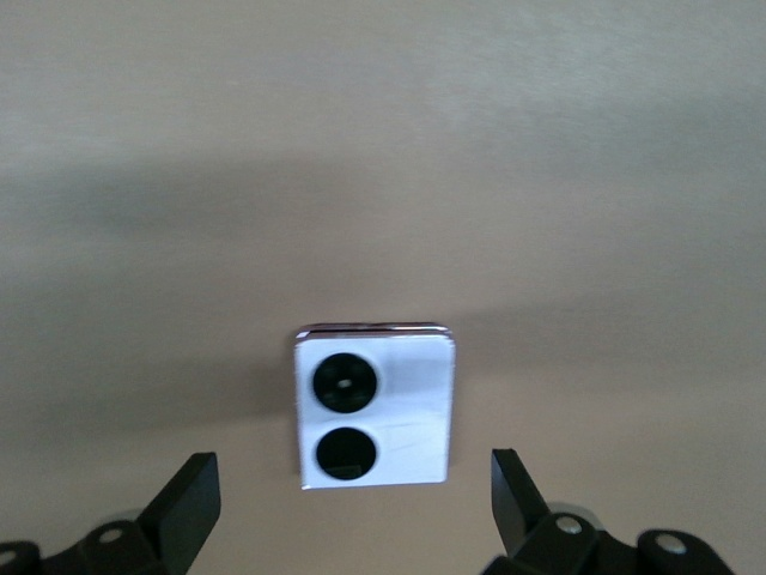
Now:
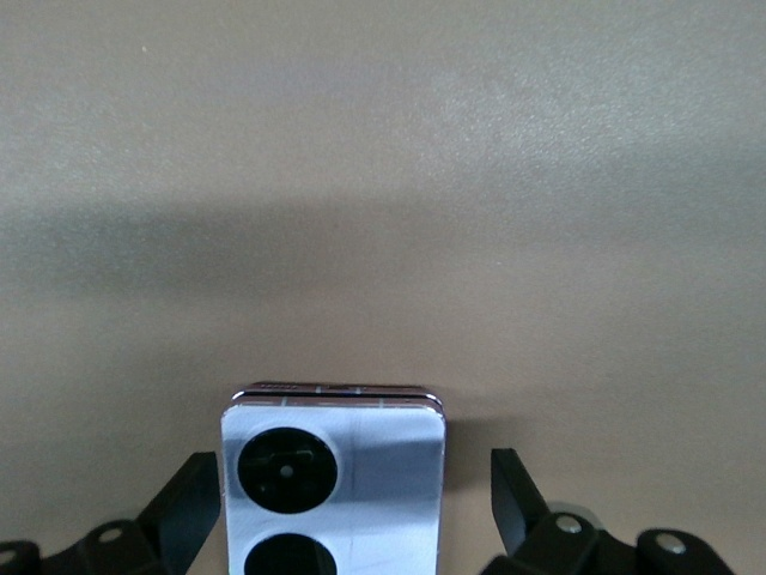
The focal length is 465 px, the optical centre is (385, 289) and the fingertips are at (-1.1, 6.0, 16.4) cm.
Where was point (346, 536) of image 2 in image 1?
[385, 427]
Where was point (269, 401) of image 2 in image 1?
[330, 336]
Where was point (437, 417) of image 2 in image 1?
[448, 343]
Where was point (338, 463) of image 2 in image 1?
[380, 377]
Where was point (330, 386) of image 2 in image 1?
[370, 324]
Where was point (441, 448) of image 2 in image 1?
[451, 364]
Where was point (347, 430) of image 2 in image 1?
[386, 353]
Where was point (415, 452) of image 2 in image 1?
[433, 367]
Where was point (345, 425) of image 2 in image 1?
[384, 350]
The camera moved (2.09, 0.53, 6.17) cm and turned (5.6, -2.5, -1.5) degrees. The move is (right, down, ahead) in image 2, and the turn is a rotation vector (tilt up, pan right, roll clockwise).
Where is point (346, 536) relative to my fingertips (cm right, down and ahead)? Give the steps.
In image 1: (385, 427)
Lens distortion: small
Corrected for the turn = (385, 427) rotated by (-5.6, 2.5, 1.5) degrees = (401, 478)
Shift in y = 478 − 536 = -58 px
Pixels from centre = 478 − 289 = 189 px
Depth = (focal length × move down − pixels from centre × move ahead) / shift = (465 × 0.53 − 189 × 6.17) / (-58) = (246.45 − 1166.13) / (-58) = -919.68 / (-58) = 15.9 cm
Right of the camera = (x − centre x) × depth / focal length = (346 − 385) × 15.9 / 465 = -1.3 cm
Down from the camera = (y − centre y) × depth / focal length = (536 − 289) × 15.9 / 465 = 8.4 cm
From the fingertips = (right, down, depth) − fingertips = (-1.3, 8.4, 15.9) − (-1.1, 6.0, 16.4) = (-0.2, 2.4, -0.5) cm
Would the fingertips close on that exact spot? no
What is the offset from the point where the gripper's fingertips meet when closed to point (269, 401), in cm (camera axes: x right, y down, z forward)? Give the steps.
In image 1: (330, 336)
Lens distortion: small
Corrected for the turn = (330, 336) rotated by (-5.6, 2.5, 1.5) degrees = (348, 381)
Shift in x = 348 − 269 = 79 px
Pixels from centre = 348 − 385 = -37 px
Depth = (focal length × move right − pixels from centre × move ahead) / shift = (465 × 2.09 − (-37) × 6.17) / 79 = (971.85 − (-228.29)) / 79 = 1200.14 / 79 = 15.2 cm
Right of the camera = (x − centre x) × depth / focal length = (269 − 385) × 15.2 / 465 = -3.8 cm
Down from the camera = (y − centre y) × depth / focal length = (401 − 289) × 15.2 / 465 = 3.7 cm
From the fingertips = (right, down, depth) − fingertips = (-3.8, 3.7, 15.2) − (-1.1, 6.0, 16.4) = (-2.7, -2.3, -1.2) cm
Would the fingertips close on that exact spot? no
